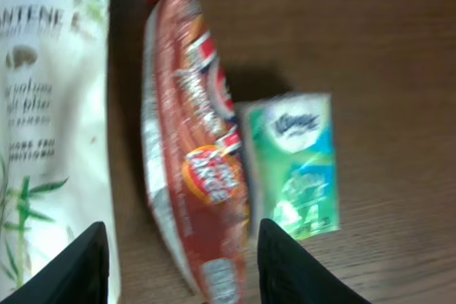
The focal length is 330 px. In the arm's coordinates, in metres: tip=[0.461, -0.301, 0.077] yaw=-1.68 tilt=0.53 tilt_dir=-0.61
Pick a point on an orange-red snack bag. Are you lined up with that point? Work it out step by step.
Orange-red snack bag: at (197, 188)
Spot straight below the gripper: (144, 190)
Error right in the image ≈ 0.024 m
Error up in the image ≈ 0.002 m
Image right, in the arm's axes = (cos(yaw), sin(yaw)) = (cos(-1.68), sin(-1.68)) = (-0.109, -0.994)
Image up, in the arm's axes = (-sin(yaw), cos(yaw)) = (0.994, -0.109)
Move = error right × image right + error up × image up = 0.024 × (-0.109, -0.994) + 0.002 × (0.994, -0.109) = (-0.001, -0.024) m
New position = tip + move = (0.461, -0.301) + (-0.001, -0.024) = (0.460, -0.325) m
Length of the move = √((-0.001)² + (-0.024)²) = 0.024 m
Lined up (within 0.02 m)? 0.024 ≥ 0.02, so no
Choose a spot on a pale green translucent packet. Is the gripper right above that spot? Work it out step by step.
Pale green translucent packet: at (287, 128)
Spot straight below the gripper: (144, 190)
Error right in the image ≈ 0.067 m
Error up in the image ≈ 0.032 m
Image right, in the arm's axes = (cos(yaw), sin(yaw)) = (cos(-1.68), sin(-1.68)) = (-0.109, -0.994)
Image up, in the arm's axes = (-sin(yaw), cos(yaw)) = (0.994, -0.109)
Move = error right × image right + error up × image up = 0.067 × (-0.109, -0.994) + 0.032 × (0.994, -0.109) = (0.025, -0.070) m
New position = tip + move = (0.461, -0.301) + (0.025, -0.070) = (0.486, -0.371) m
Length of the move = √(0.025² + (-0.070)²) = 0.074 m
Lined up (within 0.02 m)? 0.074 ≥ 0.02, so no
